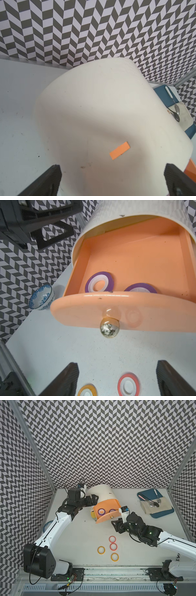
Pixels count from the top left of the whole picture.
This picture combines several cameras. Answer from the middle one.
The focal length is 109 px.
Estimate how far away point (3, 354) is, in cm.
45.3
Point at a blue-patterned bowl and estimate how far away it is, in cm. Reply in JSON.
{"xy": [41, 297], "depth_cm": 52.1}
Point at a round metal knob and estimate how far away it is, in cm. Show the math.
Position in the image: (109, 327)
Edges: (99, 325), (119, 329)
Apparent size = √((119 - 99)² + (329 - 325)²) = 20 px
Real size ≈ 2.1 cm
Distance from the camera = focal length · real size / apparent size = 109 · 2.1 / 20 = 11.4 cm
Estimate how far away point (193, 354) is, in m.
0.249
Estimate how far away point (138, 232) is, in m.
0.198
